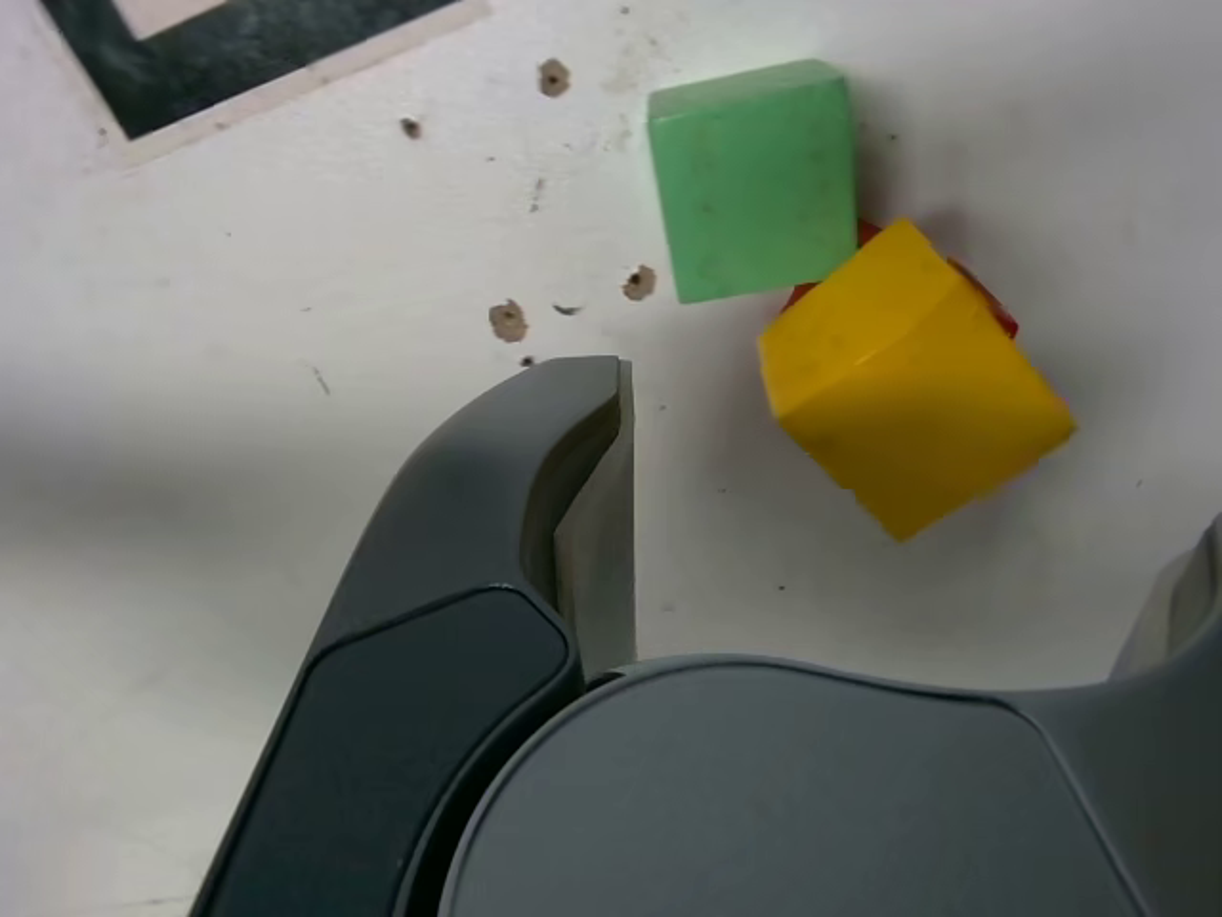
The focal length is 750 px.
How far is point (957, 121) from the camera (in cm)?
18.3
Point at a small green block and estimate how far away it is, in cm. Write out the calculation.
Position in the image: (753, 148)
Edge pixels: (662, 198), (851, 163)
Size in pixels = √((851 - 662)² + (198 - 163)²) = 192 px
Actual size ≈ 4.0 cm
Depth = focal length · actual size / size in pixels = 750 · 4.0 / 192 = 15.6 cm
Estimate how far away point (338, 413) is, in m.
0.24
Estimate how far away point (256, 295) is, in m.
0.22
